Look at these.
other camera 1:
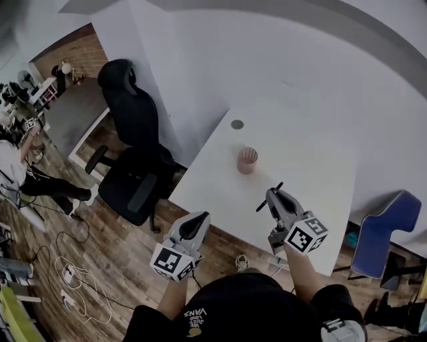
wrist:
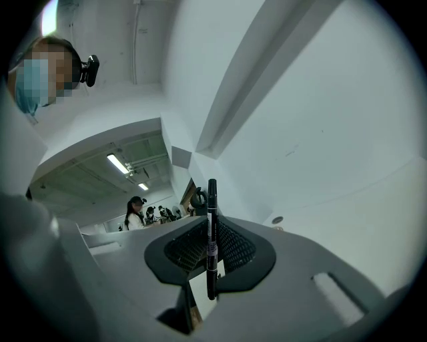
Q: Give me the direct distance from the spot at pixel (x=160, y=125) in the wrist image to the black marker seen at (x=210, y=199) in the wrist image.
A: 56.9 in
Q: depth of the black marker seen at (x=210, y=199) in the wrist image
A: 4.2 in
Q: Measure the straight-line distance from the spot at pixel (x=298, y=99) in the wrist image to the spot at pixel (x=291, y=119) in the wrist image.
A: 3.5 in
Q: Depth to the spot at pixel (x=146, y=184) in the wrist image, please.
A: 180.1 in
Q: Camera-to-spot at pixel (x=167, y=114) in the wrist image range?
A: 42.0 in
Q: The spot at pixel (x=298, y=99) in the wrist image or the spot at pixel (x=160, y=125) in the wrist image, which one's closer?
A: the spot at pixel (x=298, y=99) in the wrist image
